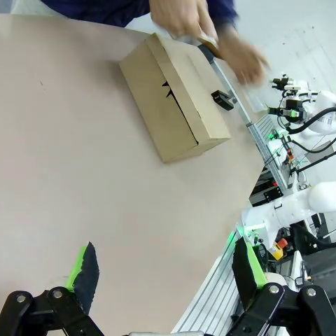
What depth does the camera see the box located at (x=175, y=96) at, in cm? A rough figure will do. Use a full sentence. The box located at (x=175, y=96) lies at roughly 46 cm from the camera.
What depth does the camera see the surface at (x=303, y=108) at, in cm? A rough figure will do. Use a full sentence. The surface at (x=303, y=108) lies at roughly 89 cm from the camera.
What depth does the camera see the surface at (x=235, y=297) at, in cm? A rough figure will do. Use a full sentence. The surface at (x=235, y=297) lies at roughly 76 cm from the camera.
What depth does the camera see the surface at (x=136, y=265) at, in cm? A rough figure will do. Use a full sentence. The surface at (x=136, y=265) lies at roughly 35 cm from the camera.
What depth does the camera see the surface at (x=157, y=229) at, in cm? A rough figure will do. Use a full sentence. The surface at (x=157, y=229) lies at roughly 41 cm from the camera.
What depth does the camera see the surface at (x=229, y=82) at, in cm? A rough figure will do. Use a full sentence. The surface at (x=229, y=82) lies at roughly 180 cm from the camera.
